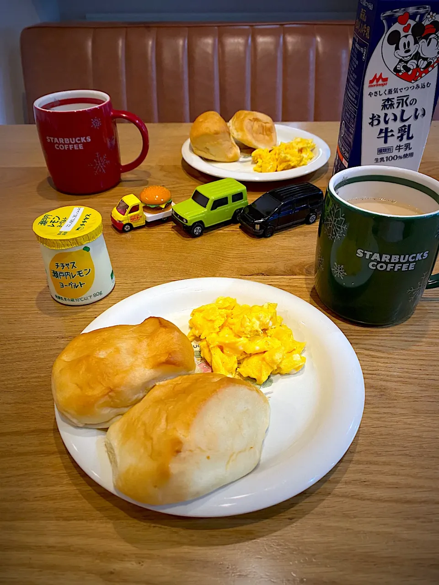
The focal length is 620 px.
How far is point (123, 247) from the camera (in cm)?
64.8
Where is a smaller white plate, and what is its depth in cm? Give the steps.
Location: (247, 164)
Edge pixels: (188, 164), (330, 152)
Size in the image = √((330 - 188)² + (164 - 152)²) = 143 px
Real size ≈ 17.3 cm
Distance = focal length × real size / size in the image = 620 × 17.3 / 143 = 75.0 cm
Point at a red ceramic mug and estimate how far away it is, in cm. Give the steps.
Location: (83, 140)
Edge pixels: (56, 93), (112, 186)
Size in the image = √((112 - 56)² + (186 - 93)²) = 109 px
Real size ≈ 12.2 cm
Distance = focal length × real size / size in the image = 620 × 12.2 / 109 = 69.4 cm
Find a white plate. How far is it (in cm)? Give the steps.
Location: (292, 399)
Edge pixels: (56, 409), (362, 411)
Size in the image = √((362 - 56)² + (411 - 409)²) = 306 px
Real size ≈ 22.9 cm
Distance = focal length × real size / size in the image = 620 × 22.9 / 306 = 46.4 cm
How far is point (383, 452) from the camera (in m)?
0.455
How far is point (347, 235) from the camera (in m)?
0.514
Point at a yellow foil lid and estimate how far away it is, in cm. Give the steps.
Location: (68, 227)
Edge pixels: (34, 231), (101, 221)
Size in the image = √((101 - 34)² + (231 - 221)²) = 68 px
Real size ≈ 5.9 cm
Distance = focal length × real size / size in the image = 620 × 5.9 / 68 = 53.8 cm
